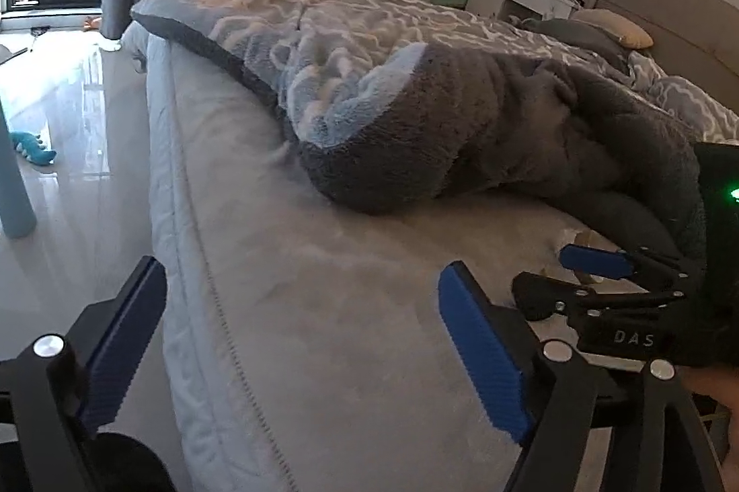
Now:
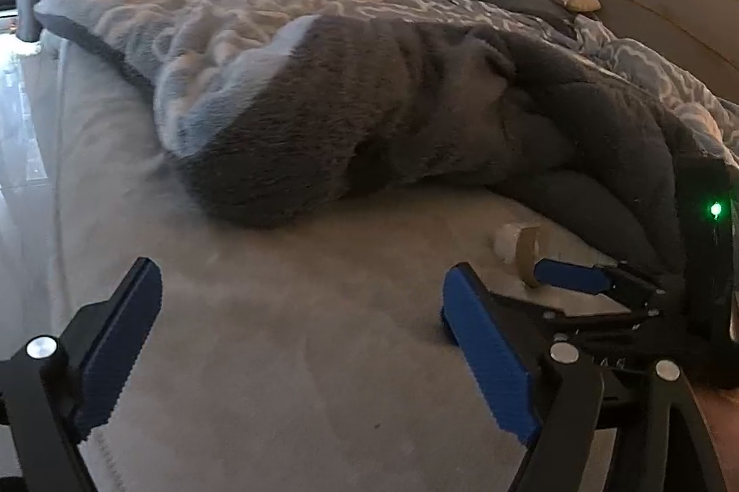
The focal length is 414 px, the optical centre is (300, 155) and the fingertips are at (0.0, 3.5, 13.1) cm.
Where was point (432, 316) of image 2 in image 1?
[507, 295]
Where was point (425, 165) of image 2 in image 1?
[506, 172]
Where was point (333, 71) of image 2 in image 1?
[446, 89]
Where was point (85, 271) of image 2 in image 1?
[224, 240]
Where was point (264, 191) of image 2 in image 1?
[391, 180]
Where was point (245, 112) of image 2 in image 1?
[383, 115]
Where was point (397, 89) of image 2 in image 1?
[489, 108]
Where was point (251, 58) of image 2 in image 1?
[383, 73]
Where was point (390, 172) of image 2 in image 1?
[479, 175]
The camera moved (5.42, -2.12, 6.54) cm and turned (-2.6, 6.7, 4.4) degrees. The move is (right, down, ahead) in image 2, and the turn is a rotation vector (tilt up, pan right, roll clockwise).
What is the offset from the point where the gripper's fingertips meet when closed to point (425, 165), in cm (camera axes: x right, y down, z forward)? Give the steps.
Same point in image 1: (506, 172)
Lens distortion: significant, but it mostly cancels in the depth
Without the rotation = (506, 172) rotated by (2.6, -6.7, -4.4) degrees = (449, 140)
Disparity in y = 140 - 165 = -25 px
Pixels from centre = 140 - 155 = -15 px
Depth = (focal length * move down - pixels from centre * move ahead) / disparity = (414 * (-2.12) - (-15) * 6.54) / (-25) = (-877.68 - (-98.1)) / (-25) = -779.58 / (-25) = 31.2 cm
Right of the camera ~ 9.7 cm
Down from the camera ~ 0.8 cm
Offset = (right, down, depth) - fingertips = (9.7, 0.8, 31.2) - (0.0, 3.5, 13.1) = (9.7, -2.7, 18.1) cm
Would the fingertips close on that exact spot? no
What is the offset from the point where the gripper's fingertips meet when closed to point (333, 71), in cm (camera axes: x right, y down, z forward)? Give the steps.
Same point in image 1: (446, 89)
Lens distortion: too large to triangulate
Estimated depth ~ 26.3 cm
Right of the camera = (x - centre x) * depth / focal length = (333 - 300) * 26.3 / 414 = 2.1 cm
Down from the camera = (y - centre y) * depth / focal length = (71 - 155) * 26.3 / 414 = -5.3 cm
Offset = (right, down, depth) - fingertips = (2.1, -5.3, 26.3) - (0.0, 3.5, 13.1) = (2.1, -8.8, 13.2) cm
Would the fingertips close on that exact spot? no
